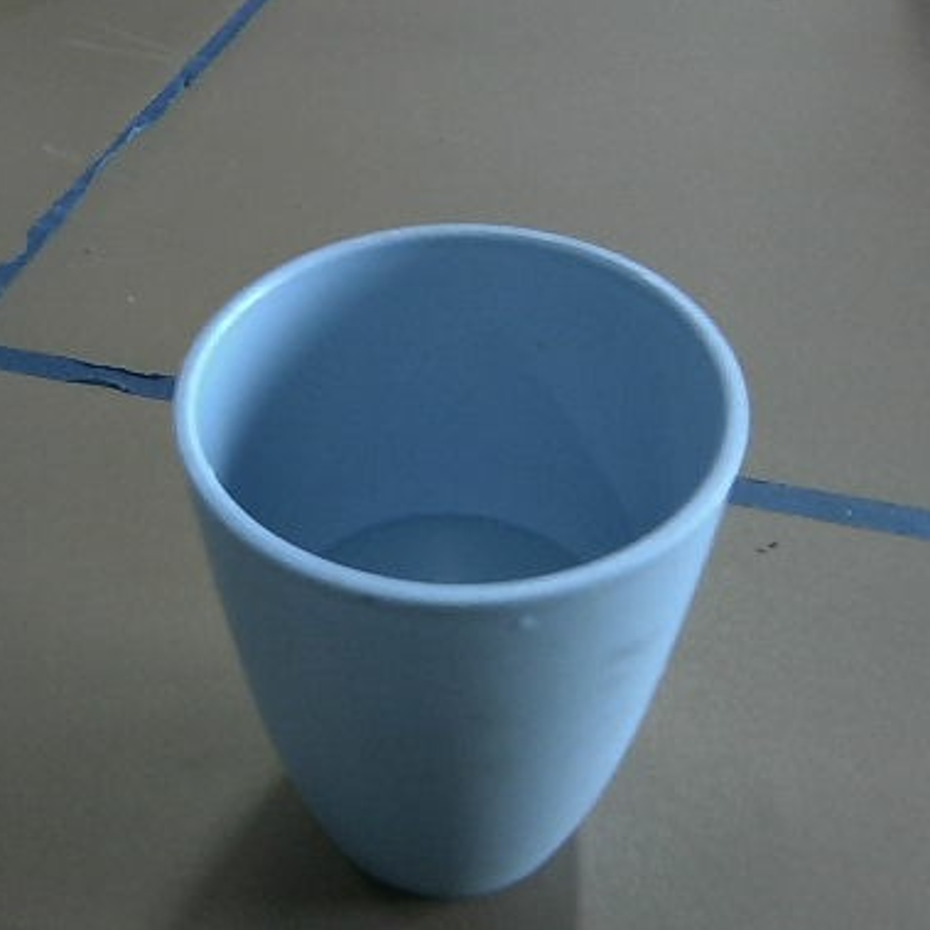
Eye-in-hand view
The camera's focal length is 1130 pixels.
Input: How much is the width of the cup at x=465, y=438 in centimeters?
Output: 7.6
